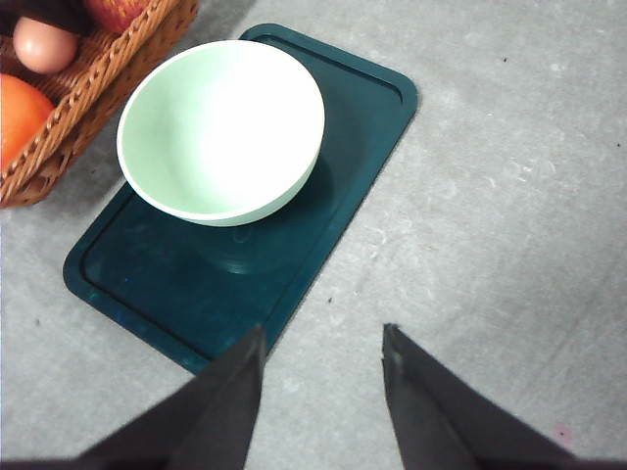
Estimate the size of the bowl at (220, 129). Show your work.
Physical span ≈ 13.1 cm
Opposite edges: (124, 108), (317, 154)
Span in the image = √((317 − 124)² + (154 − 108)²) = 198 px
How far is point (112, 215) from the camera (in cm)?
33.2
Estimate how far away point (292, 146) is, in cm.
32.1
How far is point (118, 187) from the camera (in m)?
0.347
